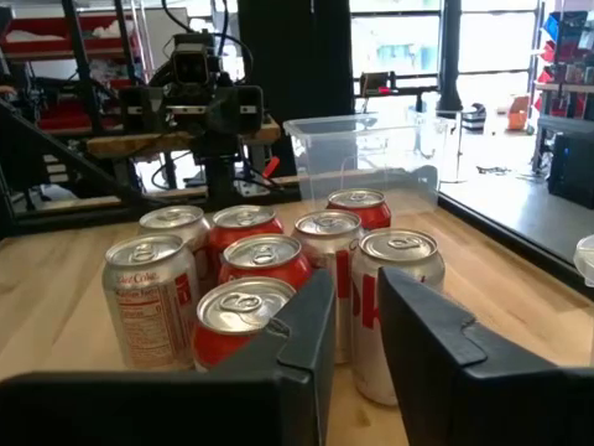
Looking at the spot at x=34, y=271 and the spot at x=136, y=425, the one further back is the spot at x=34, y=271.
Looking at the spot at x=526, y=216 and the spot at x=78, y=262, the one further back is the spot at x=526, y=216.
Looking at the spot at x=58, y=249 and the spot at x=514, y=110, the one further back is the spot at x=514, y=110.
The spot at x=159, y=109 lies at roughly twenty-one inches from the camera.
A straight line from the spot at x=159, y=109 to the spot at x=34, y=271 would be eleven inches long.
